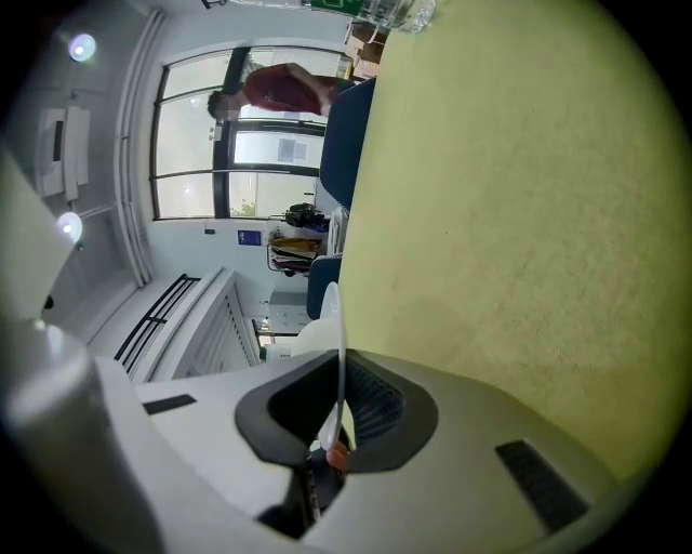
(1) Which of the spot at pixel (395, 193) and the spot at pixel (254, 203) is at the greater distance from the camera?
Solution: spot at pixel (254, 203)
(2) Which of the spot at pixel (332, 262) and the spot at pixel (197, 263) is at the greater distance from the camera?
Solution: spot at pixel (197, 263)
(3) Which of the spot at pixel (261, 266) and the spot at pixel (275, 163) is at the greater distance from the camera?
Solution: spot at pixel (261, 266)
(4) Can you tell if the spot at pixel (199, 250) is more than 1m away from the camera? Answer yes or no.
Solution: yes
